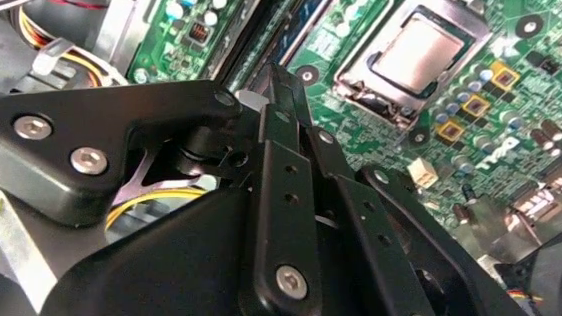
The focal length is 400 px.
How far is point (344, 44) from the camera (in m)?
0.193
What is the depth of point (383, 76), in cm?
19.6
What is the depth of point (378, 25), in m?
0.184
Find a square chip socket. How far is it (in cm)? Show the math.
Pixel: (420, 43)
Edges: (361, 106), (458, 0)
Size in pixels = sqrt((458 - 361)**2 + (106 - 0)**2) = 144 px
Physical size ~ 6.7 cm
Distance = focal length * physical size / size in pixels = 400 * 6.7 / 144 = 18.6 cm
